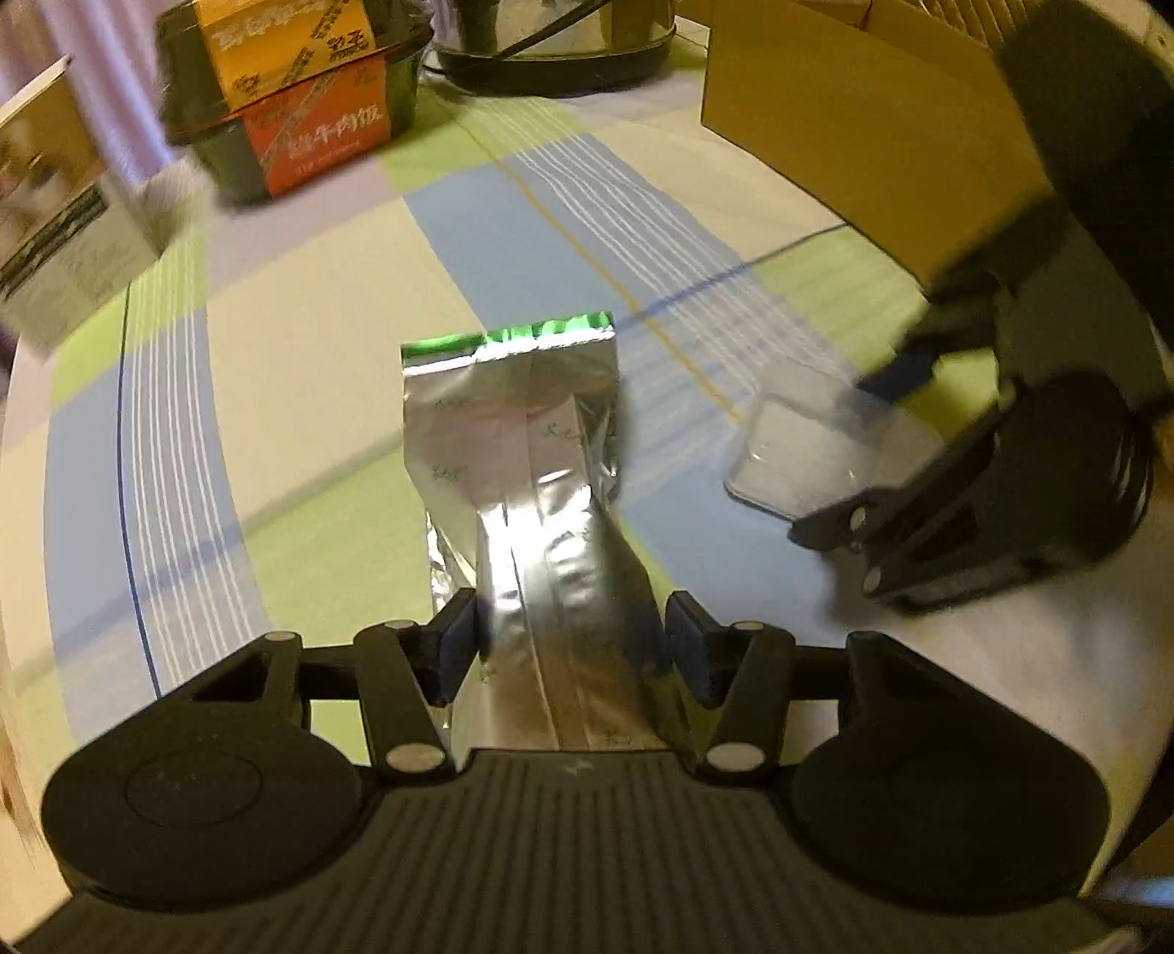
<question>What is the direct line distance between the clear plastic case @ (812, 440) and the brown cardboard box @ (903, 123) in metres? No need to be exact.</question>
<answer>0.19</answer>
